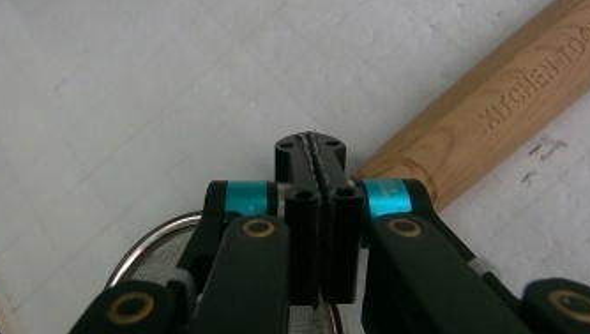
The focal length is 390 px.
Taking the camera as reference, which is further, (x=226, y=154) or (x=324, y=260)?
(x=226, y=154)

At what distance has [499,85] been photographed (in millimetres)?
105

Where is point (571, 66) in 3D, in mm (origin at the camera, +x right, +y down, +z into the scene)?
(72, -27, 105)

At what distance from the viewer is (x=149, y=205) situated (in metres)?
0.13

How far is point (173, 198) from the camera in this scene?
0.411 ft

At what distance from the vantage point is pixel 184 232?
105mm

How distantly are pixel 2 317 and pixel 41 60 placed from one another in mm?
98

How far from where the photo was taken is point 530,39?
0.11 m

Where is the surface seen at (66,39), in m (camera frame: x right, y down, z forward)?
(-0.093, -0.052, 0.148)

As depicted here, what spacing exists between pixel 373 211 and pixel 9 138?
144mm

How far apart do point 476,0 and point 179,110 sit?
103 millimetres

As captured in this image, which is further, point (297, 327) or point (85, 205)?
point (85, 205)

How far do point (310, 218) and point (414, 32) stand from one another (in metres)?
0.08

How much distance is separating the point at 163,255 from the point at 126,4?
0.339 ft

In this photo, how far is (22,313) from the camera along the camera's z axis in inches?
4.96

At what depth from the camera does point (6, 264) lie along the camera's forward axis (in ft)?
0.43

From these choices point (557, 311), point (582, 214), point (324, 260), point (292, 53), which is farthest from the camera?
point (292, 53)

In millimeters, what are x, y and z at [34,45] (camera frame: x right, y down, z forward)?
(-109, -51, 150)

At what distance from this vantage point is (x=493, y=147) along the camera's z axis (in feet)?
0.34

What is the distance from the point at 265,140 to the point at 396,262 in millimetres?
71

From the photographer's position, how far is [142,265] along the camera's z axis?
0.11 m

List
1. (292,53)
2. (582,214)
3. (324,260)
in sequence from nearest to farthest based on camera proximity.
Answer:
(324,260) → (582,214) → (292,53)

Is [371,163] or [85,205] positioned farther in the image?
[85,205]
